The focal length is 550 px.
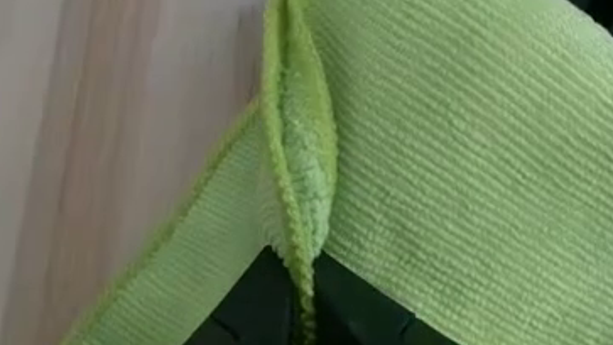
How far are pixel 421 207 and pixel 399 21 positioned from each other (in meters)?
0.041

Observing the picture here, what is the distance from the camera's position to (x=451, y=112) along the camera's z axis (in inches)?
4.96

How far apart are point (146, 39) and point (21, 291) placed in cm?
8.3

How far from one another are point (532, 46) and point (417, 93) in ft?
0.092

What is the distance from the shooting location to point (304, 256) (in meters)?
0.096

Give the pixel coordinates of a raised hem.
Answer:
(299,144)

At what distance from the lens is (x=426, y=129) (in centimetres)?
12.5

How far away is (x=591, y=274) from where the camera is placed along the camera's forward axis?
0.136 m

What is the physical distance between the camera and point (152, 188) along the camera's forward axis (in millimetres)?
152

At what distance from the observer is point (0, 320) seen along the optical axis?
0.446 feet

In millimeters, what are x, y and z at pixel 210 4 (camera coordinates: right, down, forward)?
(-31, -54, 175)

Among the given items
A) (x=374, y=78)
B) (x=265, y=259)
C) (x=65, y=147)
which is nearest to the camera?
(x=265, y=259)

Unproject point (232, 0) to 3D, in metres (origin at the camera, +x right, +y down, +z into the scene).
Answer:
(-0.024, -0.055, 0.176)

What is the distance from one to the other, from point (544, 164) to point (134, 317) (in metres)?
0.103

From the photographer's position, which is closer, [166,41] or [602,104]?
[602,104]

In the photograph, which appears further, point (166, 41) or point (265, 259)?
point (166, 41)

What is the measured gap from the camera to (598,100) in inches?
5.19

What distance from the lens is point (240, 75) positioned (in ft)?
0.549
